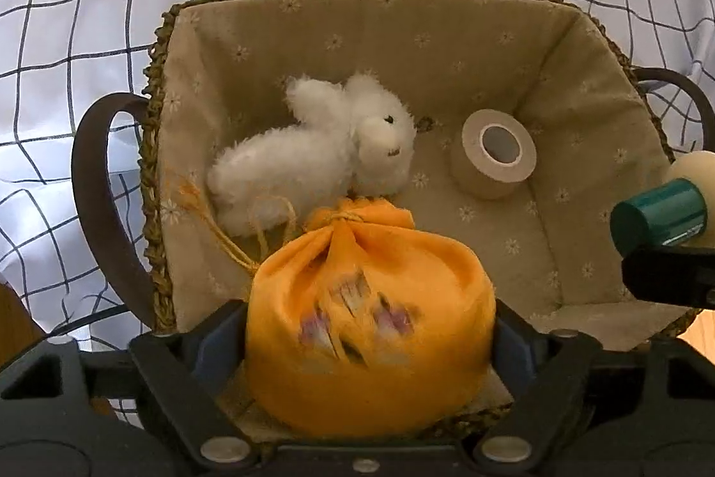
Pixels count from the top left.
From the image, the width of the tape roll at pixel x=492, y=154 is estimated at 2 inches.
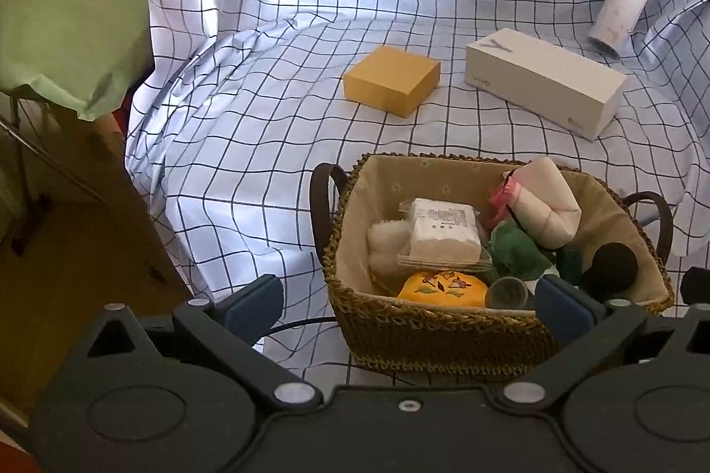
From the image, the width of the yellow box at pixel x=394, y=81 is estimated at 4 inches.
